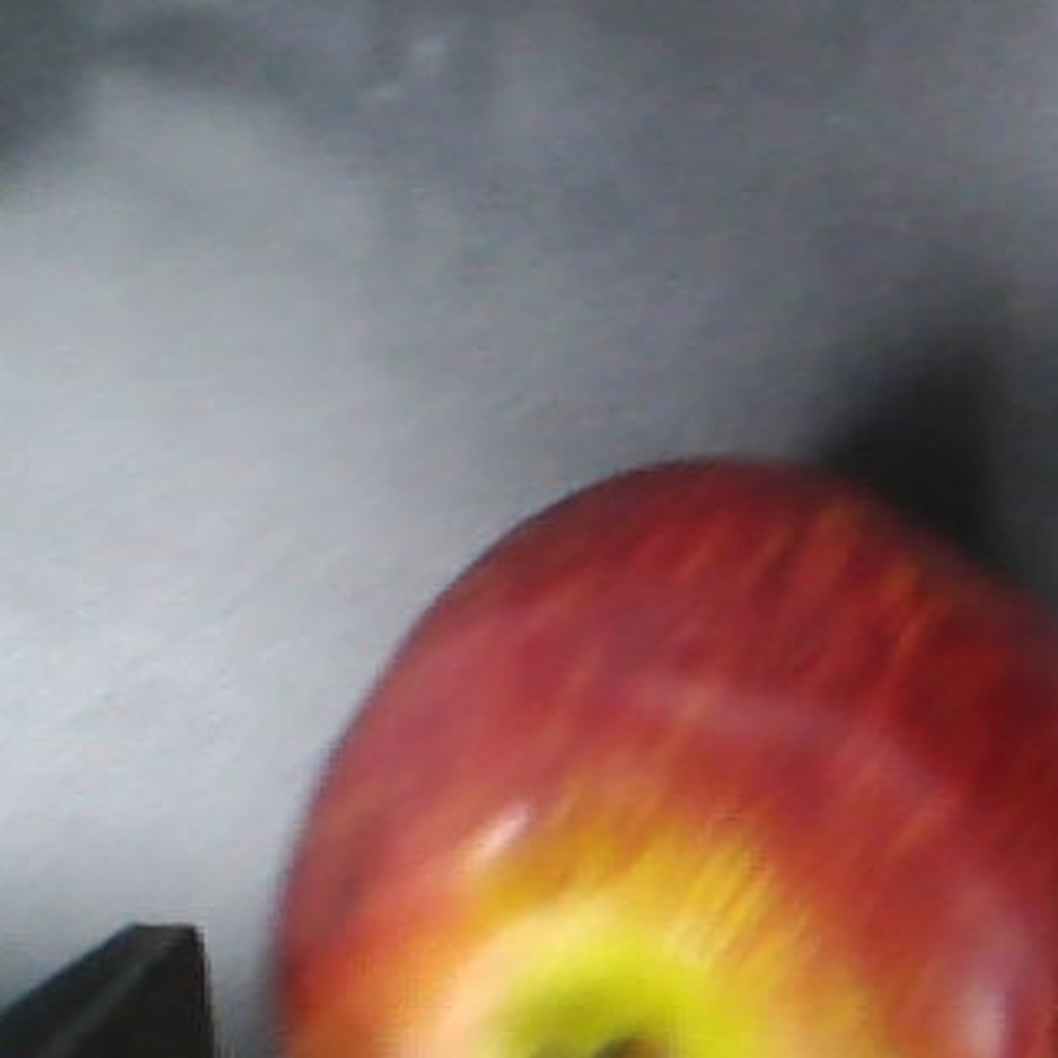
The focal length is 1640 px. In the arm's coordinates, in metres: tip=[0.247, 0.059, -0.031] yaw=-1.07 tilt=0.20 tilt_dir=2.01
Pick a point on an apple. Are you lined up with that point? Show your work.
Apple: at (733, 950)
Spot straight below the gripper: (778, 1056)
Offset right in the image ≈ -0.002 m
Offset up in the image ≈ 0.016 m
Image right, in the arm's axes = (cos(yaw), sin(yaw)) = (cos(-1.07), sin(-1.07)) = (0.480, -0.877)
Image up, in the arm's axes = (-sin(yaw), cos(yaw)) = (0.877, 0.480)
Move = offset right × image right + offset up × image up = -0.002 × (0.480, -0.877) + 0.016 × (0.877, 0.480) = (0.013, 0.009) m
New position = tip + move = (0.247, 0.059) + (0.013, 0.009) = (0.260, 0.068) m
Length of the move = √(0.013² + 0.009²) = 0.016 m
Lined up (within 0.02 m)? 0.016 < 0.02, so yes
